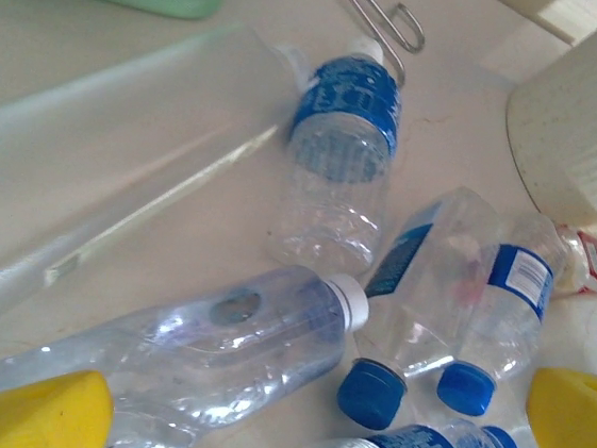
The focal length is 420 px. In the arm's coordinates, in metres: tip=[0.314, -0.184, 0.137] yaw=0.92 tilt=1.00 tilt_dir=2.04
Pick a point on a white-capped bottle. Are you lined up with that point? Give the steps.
White-capped bottle: pixel (215, 343)
Spot straight below the gripper: (205, 401)
Error right in the picture ~ 0.002 m
Error up in the picture ~ 0.020 m
Picture right, in the arm's axes = (cos(yaw), sin(yaw)) = (cos(0.92), sin(0.92)) = (0.606, 0.796)
Picture up, in the arm's axes = (-sin(yaw), cos(yaw)) = (-0.796, 0.606)
Move = error right * picture right + error up * picture up = 0.002 * (0.606, 0.796) + 0.020 * (-0.796, 0.606) = (-0.015, 0.014) m
Target = tip + move = (0.314, -0.184) + (-0.015, 0.014) = (0.299, -0.170) m
Length of the move = sqrt((-0.015)**2 + 0.014**2) = 0.021 m
Lined up (within 0.02 m)? 0.021 >= 0.02, so no
